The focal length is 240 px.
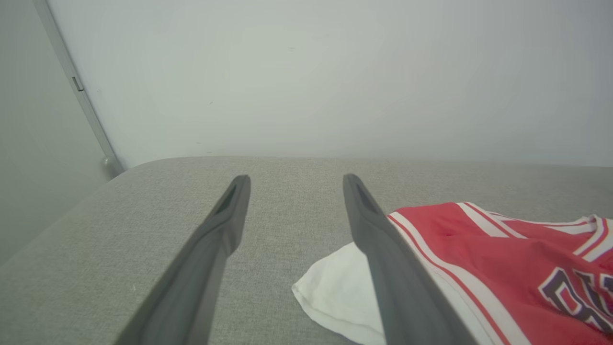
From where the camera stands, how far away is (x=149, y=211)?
0.289 metres

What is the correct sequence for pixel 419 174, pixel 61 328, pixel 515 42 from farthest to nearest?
pixel 515 42 → pixel 419 174 → pixel 61 328

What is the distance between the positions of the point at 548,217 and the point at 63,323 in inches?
19.03

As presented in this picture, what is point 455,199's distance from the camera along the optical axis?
28.8 centimetres

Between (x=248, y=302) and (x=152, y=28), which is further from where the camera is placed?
(x=152, y=28)

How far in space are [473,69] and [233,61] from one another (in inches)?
20.36

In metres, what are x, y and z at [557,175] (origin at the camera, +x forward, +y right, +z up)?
(0.341, 0.390, -0.017)

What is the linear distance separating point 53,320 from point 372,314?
256mm

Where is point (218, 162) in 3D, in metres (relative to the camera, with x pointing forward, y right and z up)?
(0.412, -0.152, 0.005)

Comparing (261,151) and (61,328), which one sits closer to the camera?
(61,328)

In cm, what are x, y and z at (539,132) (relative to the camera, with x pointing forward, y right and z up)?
(53.0, 55.4, 7.7)

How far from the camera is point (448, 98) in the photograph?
515 millimetres

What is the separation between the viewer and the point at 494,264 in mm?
174

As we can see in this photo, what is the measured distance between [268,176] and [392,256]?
30.0cm

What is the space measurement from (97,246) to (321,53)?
0.486m

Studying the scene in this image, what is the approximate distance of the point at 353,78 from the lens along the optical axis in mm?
516

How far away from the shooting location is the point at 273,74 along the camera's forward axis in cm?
52.9

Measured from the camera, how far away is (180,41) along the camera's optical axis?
510 mm

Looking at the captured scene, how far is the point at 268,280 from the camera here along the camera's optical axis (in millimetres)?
201

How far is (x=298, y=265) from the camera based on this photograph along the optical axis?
21.3 centimetres

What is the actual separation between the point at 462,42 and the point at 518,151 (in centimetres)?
31.7

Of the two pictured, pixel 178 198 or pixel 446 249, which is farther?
pixel 178 198

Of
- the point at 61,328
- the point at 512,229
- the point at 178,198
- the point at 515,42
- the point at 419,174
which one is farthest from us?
the point at 515,42
